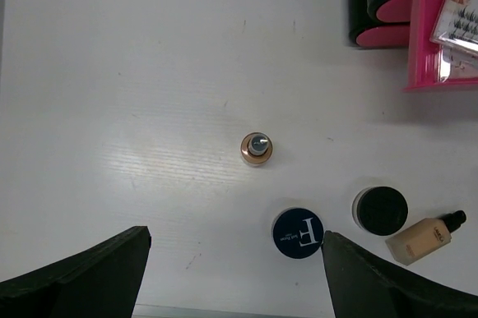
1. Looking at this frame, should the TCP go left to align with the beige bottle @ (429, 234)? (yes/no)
No
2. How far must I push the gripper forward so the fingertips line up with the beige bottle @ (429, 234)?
It's 5.5 inches.
